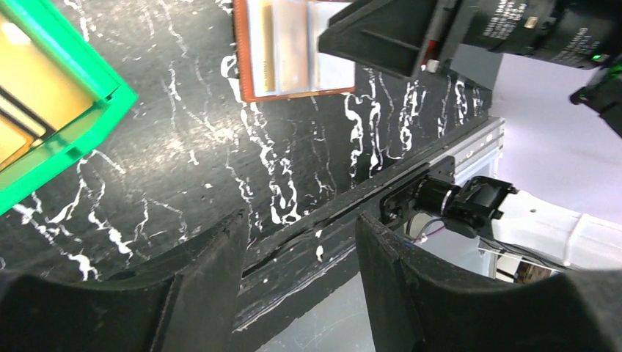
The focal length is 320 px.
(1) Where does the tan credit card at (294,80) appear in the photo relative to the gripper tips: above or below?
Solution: In the photo, the tan credit card at (294,80) is above the gripper tips.
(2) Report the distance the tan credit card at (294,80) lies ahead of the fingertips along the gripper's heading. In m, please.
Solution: Along the gripper's pointing direction, the tan credit card at (294,80) lies ahead of the fingertips by 0.222 m.
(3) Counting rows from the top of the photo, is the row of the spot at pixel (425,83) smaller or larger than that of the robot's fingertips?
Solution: The row number is smaller for the spot at pixel (425,83).
